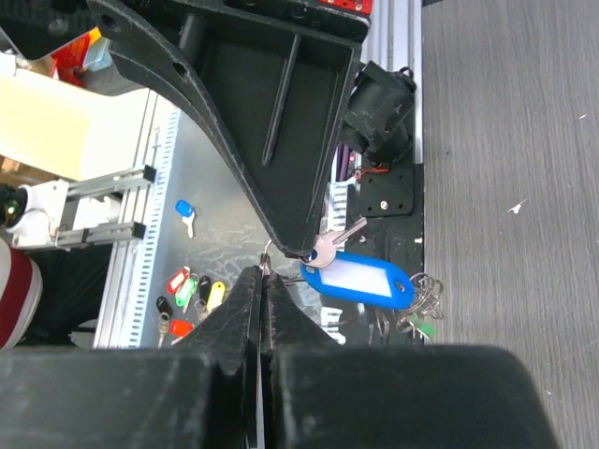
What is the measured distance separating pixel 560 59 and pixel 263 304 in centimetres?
54.1

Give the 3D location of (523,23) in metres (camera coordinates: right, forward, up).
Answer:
(0.279, 0.526, 0.251)

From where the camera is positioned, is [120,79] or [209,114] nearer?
[209,114]

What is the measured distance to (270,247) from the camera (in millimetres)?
602

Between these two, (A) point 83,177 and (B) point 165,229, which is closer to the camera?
(B) point 165,229

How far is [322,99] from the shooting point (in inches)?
6.17

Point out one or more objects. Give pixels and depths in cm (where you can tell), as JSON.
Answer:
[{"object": "blue tag", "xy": [351, 281], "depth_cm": 15.8}, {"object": "green key", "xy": [421, 325], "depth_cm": 47.7}, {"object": "silver key", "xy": [328, 248], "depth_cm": 15.4}, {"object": "keyring wire", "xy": [265, 253]}]

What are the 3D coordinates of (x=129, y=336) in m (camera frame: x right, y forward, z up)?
(-0.298, 0.686, -0.196)

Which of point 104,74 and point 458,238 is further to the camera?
point 104,74

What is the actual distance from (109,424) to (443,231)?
0.503 metres

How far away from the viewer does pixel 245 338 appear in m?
0.081

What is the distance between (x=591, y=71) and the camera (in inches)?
18.67

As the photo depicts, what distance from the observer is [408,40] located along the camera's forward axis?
0.597m

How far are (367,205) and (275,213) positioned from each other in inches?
16.04

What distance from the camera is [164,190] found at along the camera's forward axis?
0.754 metres

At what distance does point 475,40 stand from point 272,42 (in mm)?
499

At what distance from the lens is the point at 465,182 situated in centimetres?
50.2

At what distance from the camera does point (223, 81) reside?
0.151m
